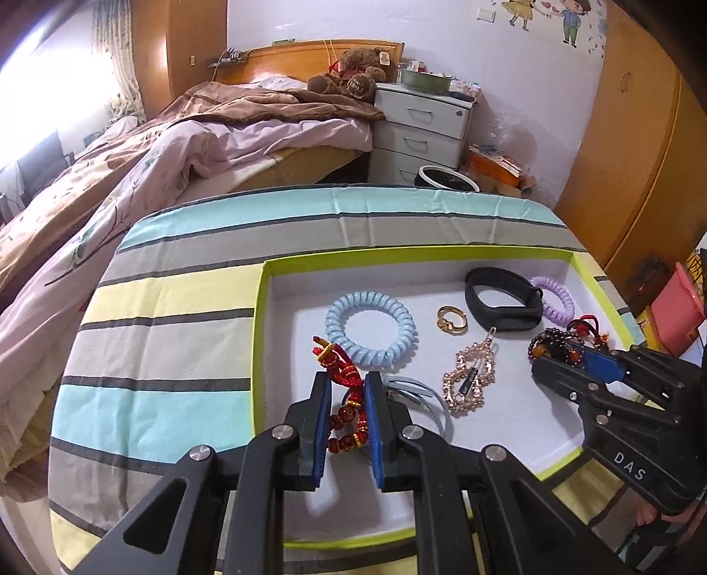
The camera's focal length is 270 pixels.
distance camera the spot at pixel (387, 136)
No need to be exact. -> Its depth is about 0.99 m.
distance camera the spot at pixel (199, 109)
No need to be exact. -> Its depth is about 1.09 m.
distance camera the spot at pixel (351, 523)
No need to be exact. -> Its depth is about 0.10 m.
